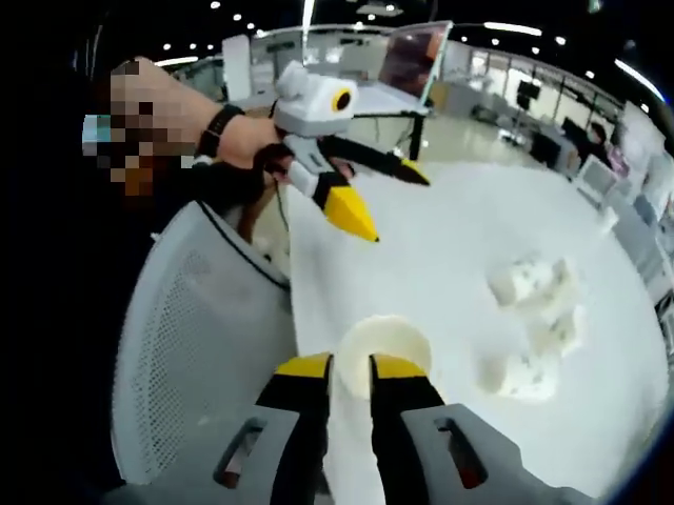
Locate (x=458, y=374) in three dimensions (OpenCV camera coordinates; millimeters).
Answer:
(131, 141, 218)

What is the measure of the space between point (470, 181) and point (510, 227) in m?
0.18

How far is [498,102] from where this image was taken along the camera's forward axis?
9.963ft

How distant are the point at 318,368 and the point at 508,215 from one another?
1.716ft

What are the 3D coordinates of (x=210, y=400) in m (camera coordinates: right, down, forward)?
(-0.123, 0.128, 0.139)

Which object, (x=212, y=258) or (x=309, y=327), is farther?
(x=309, y=327)

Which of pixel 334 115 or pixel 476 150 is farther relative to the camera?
pixel 476 150

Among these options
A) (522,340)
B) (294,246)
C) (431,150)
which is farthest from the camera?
(431,150)

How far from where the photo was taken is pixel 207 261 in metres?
0.20

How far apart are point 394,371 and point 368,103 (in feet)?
1.87

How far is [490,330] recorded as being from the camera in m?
0.25

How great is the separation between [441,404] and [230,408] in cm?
19.6

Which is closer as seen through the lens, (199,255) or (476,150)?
(199,255)

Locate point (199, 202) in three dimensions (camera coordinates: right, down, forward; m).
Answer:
(-0.160, -0.058, 0.196)

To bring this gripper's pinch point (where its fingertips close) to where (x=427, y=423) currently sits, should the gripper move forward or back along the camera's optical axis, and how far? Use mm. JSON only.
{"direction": "back", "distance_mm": 76}

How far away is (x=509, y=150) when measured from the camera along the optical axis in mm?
2909

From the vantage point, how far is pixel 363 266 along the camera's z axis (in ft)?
1.07

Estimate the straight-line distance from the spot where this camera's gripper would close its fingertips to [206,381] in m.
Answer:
0.15

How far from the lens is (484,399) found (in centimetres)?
19.1

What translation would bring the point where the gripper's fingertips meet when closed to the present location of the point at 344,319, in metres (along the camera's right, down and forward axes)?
(-0.016, 0.024, 0.145)

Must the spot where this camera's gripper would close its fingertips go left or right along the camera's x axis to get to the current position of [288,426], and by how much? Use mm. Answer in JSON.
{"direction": "left", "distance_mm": 30}

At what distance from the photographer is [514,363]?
17.0 centimetres

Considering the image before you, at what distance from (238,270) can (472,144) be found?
3804mm

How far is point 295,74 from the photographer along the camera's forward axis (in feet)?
0.52

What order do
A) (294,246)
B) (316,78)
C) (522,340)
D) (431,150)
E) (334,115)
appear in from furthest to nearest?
1. (431,150)
2. (294,246)
3. (522,340)
4. (334,115)
5. (316,78)

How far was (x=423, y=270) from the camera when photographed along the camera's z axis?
32.0 cm

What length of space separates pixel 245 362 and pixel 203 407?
7.5cm
